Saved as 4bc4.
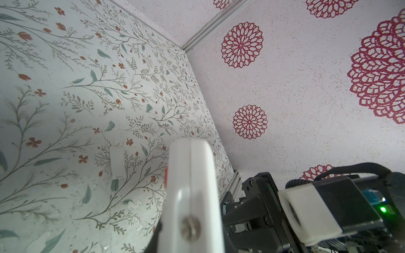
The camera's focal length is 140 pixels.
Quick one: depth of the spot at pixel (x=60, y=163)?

~210mm

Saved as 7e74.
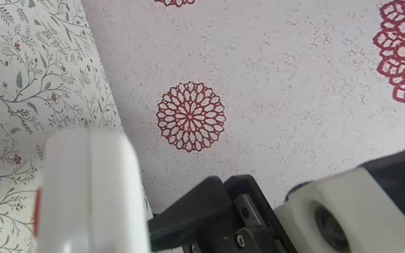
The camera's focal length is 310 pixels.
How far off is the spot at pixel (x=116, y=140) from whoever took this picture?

~80mm

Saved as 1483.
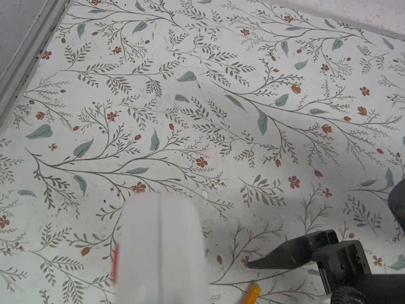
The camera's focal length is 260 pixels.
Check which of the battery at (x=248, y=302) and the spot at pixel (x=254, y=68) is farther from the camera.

the spot at pixel (x=254, y=68)

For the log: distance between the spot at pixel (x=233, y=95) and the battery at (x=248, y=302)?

~267mm

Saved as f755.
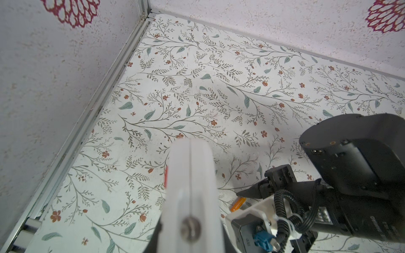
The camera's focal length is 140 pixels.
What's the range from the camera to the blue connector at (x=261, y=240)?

~155mm

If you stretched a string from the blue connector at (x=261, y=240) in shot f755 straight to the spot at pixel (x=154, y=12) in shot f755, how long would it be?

~658mm

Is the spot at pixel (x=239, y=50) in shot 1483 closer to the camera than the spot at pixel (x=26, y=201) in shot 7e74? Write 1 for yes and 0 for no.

0

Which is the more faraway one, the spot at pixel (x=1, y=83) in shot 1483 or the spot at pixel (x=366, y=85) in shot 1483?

the spot at pixel (x=366, y=85) in shot 1483

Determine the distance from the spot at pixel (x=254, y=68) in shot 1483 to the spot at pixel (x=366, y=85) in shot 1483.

~187mm

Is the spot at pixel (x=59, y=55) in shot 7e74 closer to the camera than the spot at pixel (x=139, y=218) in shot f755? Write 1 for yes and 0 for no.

0

